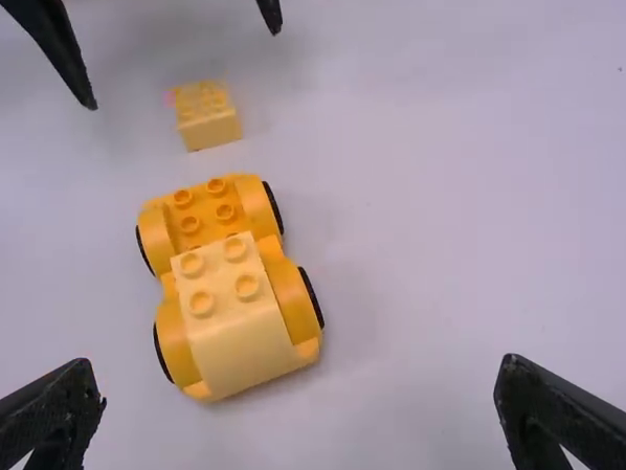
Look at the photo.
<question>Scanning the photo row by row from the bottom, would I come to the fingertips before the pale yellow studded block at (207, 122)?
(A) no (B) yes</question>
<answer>B</answer>
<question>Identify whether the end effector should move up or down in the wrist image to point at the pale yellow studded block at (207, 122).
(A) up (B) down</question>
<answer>A</answer>
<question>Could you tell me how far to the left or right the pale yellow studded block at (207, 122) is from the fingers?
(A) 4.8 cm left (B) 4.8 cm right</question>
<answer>A</answer>
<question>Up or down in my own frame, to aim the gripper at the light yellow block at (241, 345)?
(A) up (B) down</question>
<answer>B</answer>
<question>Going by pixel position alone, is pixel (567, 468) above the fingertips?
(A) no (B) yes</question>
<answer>A</answer>
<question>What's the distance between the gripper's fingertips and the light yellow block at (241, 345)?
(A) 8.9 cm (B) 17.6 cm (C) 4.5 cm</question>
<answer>C</answer>
